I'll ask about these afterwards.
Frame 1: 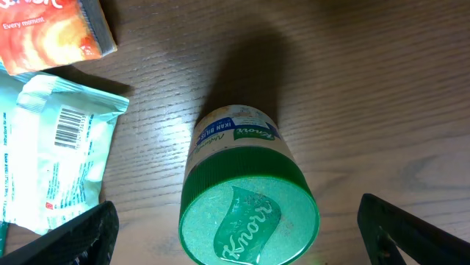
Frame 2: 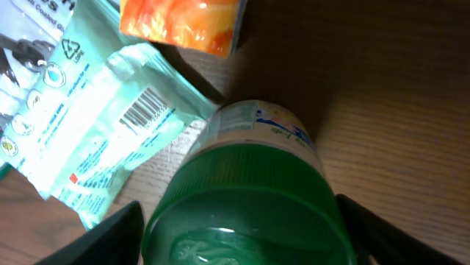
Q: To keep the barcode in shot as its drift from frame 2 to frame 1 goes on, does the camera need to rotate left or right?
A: left
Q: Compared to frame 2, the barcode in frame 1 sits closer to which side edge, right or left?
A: left
